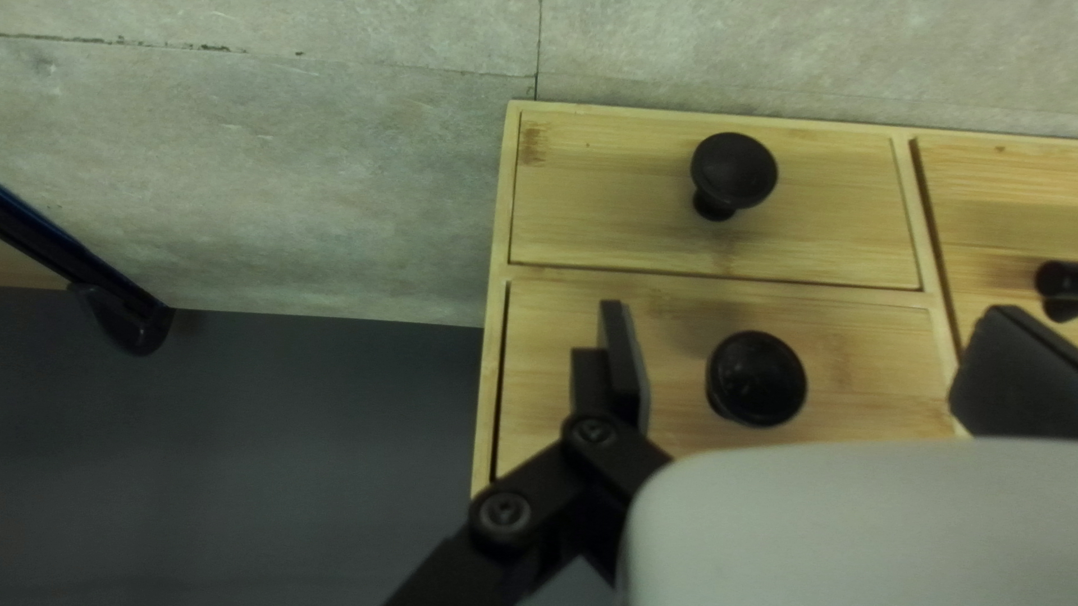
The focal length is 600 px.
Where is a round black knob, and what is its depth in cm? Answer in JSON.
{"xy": [756, 379], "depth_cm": 17.6}
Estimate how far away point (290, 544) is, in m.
0.488
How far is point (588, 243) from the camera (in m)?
0.216
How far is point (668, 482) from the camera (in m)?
0.077
